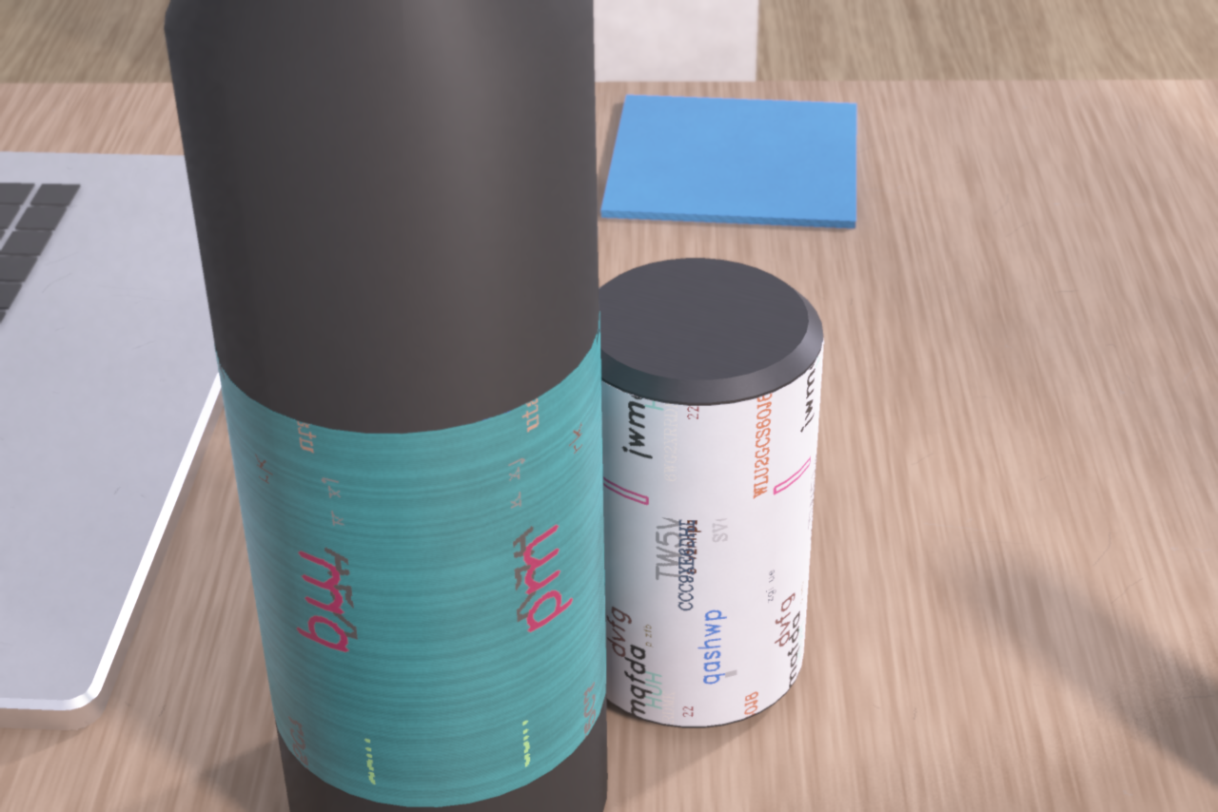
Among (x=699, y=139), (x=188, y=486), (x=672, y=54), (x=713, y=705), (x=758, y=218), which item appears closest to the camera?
(x=713, y=705)

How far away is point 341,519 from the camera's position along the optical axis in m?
0.422

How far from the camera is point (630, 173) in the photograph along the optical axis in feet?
2.636

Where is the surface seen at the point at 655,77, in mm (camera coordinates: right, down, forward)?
(53, -375, 2192)

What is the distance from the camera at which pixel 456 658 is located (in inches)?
17.52

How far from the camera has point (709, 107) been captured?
0.850 metres

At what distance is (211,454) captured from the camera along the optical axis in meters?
0.656

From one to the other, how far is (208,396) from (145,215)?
133 mm

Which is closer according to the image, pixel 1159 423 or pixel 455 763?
pixel 455 763

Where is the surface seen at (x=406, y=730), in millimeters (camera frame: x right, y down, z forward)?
(-48, 77, 458)

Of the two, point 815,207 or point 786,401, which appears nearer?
point 786,401

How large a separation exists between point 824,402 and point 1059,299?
11.5 cm

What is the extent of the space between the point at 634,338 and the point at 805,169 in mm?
331

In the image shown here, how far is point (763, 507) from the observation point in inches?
19.75

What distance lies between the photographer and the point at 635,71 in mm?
2188

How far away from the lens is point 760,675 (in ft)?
1.767

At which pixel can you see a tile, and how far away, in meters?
(735, 162), 0.810 meters

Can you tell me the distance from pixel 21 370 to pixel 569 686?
296 mm
